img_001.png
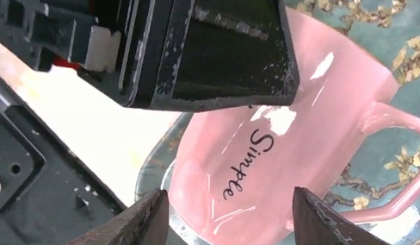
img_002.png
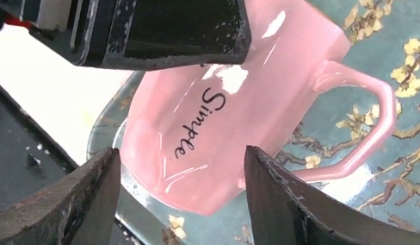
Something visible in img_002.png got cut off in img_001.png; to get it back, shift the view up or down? down
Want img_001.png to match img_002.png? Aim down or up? down
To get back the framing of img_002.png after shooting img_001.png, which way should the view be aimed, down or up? down
